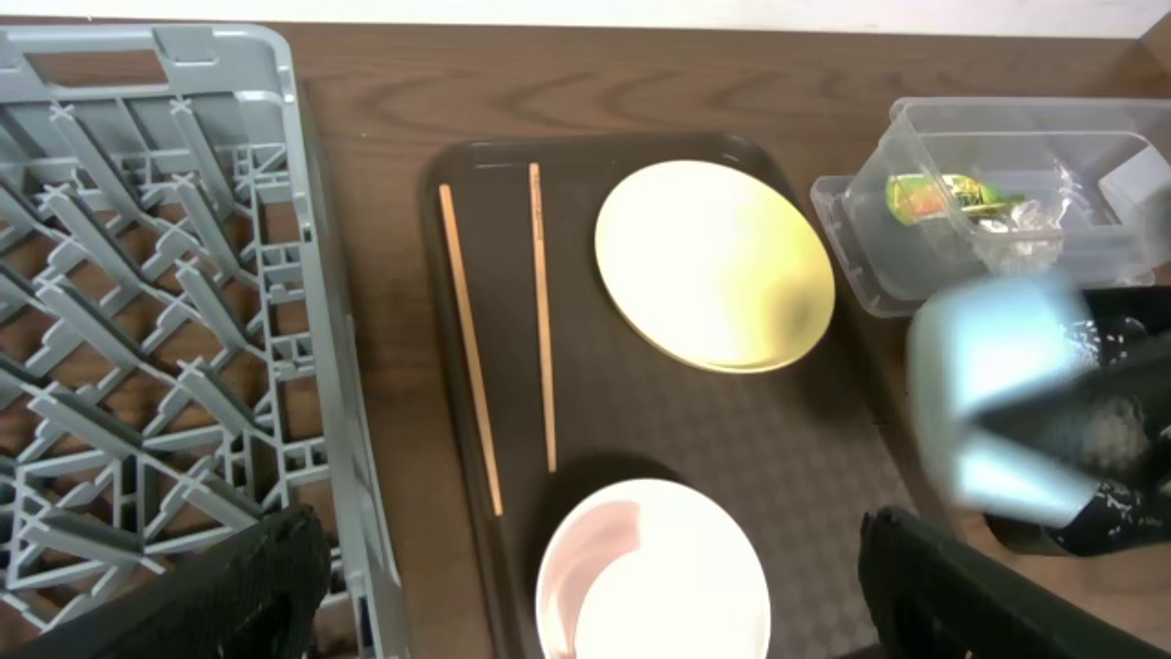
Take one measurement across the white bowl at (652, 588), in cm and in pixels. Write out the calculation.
True span: about 11.2 cm
Edges: (540, 569), (760, 569)
Apparent span = 760 - 540 = 220 px
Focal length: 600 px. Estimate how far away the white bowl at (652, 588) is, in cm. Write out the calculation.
Depth = focal length * true span / apparent span = 600 * 11.2 / 220 = 30.5 cm
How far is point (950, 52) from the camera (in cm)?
67.3
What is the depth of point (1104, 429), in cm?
22.2
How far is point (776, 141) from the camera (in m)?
0.539
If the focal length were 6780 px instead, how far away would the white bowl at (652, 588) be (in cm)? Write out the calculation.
Depth = focal length * true span / apparent span = 6780 * 11.2 / 220 = 345.2 cm
